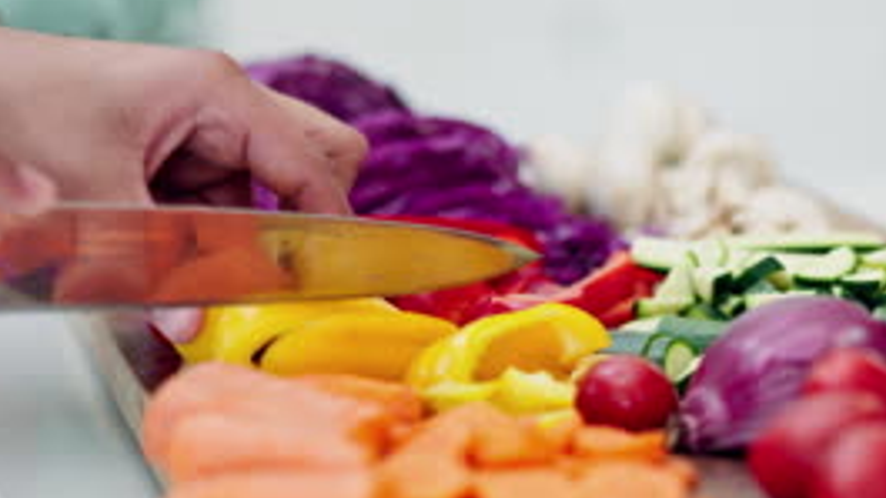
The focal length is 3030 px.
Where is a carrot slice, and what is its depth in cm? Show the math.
Location: (252, 406)
Edges: (148, 402), (386, 412)
Apparent size = √((386 - 148)² + (412 - 402)²) = 238 px
True size ≈ 7.5 cm
Depth = focal length · true size / apparent size = 3030 · 7.5 / 238 = 95.5 cm
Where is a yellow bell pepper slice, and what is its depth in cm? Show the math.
Location: (265, 325)
Edges: (178, 349), (392, 305)
Apparent size = √((392 - 178)² + (349 - 305)²) = 218 px
True size ≈ 7.5 cm
Depth = focal length · true size / apparent size = 3030 · 7.5 / 218 = 104.2 cm
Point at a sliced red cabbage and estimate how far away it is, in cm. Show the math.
Location: (439, 165)
Edges: (255, 65), (606, 255)
Apparent size = √((606 - 255)² + (255 - 65)²) = 399 px
True size ≈ 16.4 cm
Depth = focal length · true size / apparent size = 3030 · 16.4 / 399 = 124.5 cm
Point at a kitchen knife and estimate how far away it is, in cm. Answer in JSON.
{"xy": [155, 255], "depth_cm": 100.4}
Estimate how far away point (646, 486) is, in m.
0.901
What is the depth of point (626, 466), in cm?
91.7
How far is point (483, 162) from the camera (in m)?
1.251
